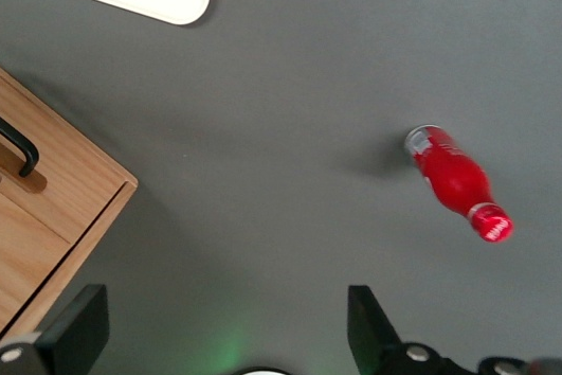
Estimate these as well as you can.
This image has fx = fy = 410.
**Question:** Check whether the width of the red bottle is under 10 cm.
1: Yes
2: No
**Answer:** 1: Yes

